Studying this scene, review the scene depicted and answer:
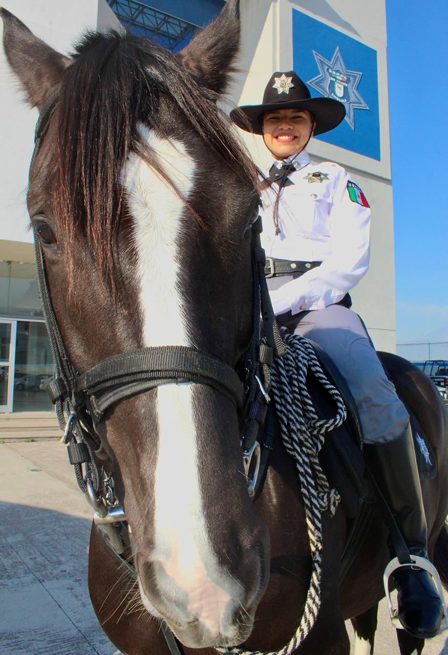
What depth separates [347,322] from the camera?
87.7 inches

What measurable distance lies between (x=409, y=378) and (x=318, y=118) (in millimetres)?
1614

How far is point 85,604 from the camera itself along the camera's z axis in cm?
346

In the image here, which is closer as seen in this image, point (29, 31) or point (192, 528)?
point (192, 528)

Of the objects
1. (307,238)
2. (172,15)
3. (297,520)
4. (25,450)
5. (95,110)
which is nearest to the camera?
(95,110)

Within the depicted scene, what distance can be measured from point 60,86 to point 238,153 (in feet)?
1.97

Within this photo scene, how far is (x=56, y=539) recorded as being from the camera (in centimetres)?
455

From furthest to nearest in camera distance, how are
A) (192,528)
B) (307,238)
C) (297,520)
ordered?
(307,238) > (297,520) > (192,528)

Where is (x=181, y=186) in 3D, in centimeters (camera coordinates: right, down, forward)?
(-11, -38, 127)

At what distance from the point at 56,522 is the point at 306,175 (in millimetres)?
4278

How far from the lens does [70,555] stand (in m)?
4.18

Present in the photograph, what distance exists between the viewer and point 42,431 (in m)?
10.8

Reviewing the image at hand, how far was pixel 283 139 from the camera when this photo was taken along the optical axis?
263 centimetres

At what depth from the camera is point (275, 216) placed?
87.8 inches

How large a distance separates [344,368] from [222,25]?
1459 mm

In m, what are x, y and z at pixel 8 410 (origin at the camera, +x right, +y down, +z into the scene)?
(-5.36, 2.05, 11.92)

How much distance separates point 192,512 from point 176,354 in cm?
33

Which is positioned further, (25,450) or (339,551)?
(25,450)

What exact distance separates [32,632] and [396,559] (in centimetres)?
242

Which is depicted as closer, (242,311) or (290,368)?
(242,311)

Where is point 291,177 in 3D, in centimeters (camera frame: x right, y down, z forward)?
(35, -79, 254)

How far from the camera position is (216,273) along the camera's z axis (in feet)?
4.19

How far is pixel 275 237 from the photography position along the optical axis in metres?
2.42
